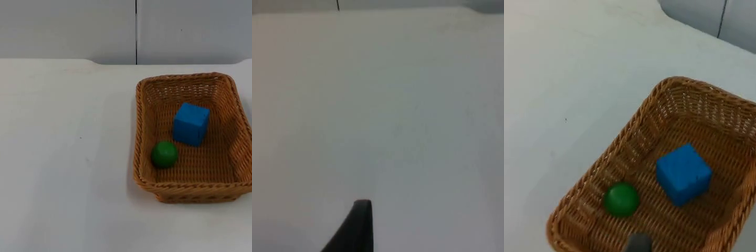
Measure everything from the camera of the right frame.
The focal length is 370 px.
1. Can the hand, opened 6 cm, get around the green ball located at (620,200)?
Yes.
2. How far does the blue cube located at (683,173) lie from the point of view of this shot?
About 44.5 cm.
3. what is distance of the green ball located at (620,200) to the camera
About 45.2 cm.
